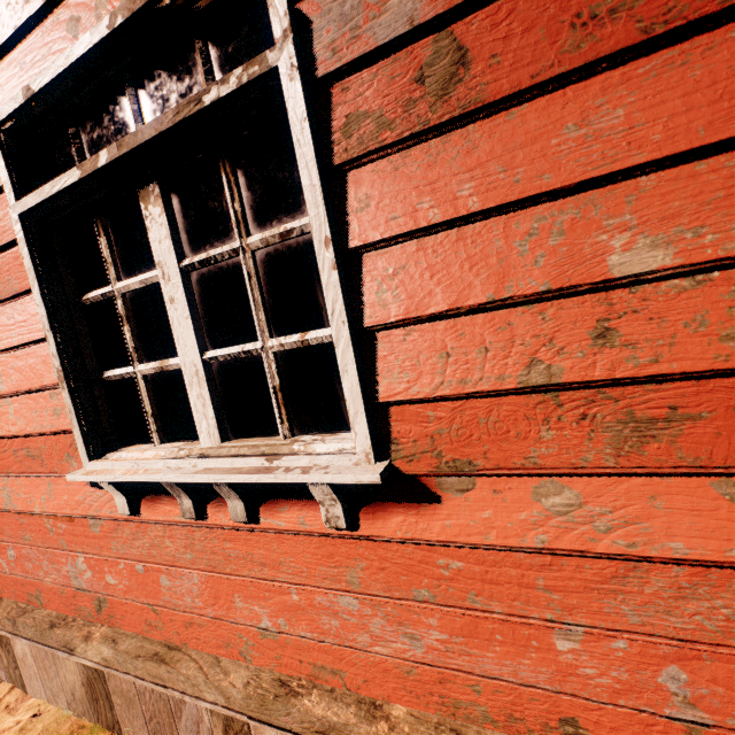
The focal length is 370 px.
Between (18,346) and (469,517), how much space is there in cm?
210

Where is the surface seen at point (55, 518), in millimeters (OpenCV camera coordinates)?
(-1615, 782, 1903)

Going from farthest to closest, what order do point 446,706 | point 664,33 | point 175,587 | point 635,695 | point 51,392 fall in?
point 51,392 → point 175,587 → point 446,706 → point 635,695 → point 664,33

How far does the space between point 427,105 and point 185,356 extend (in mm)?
1121

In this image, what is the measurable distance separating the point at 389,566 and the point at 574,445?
0.66m

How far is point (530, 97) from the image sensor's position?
785 millimetres

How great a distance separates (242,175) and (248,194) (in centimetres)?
81

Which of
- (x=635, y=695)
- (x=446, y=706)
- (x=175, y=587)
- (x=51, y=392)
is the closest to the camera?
(x=635, y=695)

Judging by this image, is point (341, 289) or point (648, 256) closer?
point (648, 256)

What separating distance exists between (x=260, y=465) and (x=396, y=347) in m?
0.62

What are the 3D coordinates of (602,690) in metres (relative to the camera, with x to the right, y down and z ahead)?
(0.60, 0.83, 0.95)

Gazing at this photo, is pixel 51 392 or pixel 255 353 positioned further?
pixel 51 392

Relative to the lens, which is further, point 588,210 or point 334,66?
point 334,66

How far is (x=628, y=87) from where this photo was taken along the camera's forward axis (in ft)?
2.36

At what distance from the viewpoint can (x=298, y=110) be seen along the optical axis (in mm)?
942

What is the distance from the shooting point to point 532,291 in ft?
2.75

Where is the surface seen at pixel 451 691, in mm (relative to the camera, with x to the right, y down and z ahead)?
(262, 1005, 1139)

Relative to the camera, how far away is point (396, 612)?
1169 mm

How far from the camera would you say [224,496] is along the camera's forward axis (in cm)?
130

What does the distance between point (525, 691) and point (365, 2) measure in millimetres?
1856

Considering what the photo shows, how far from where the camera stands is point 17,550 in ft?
7.03

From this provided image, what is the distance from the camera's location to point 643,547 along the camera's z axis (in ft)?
2.78

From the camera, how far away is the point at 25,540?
80.7 inches
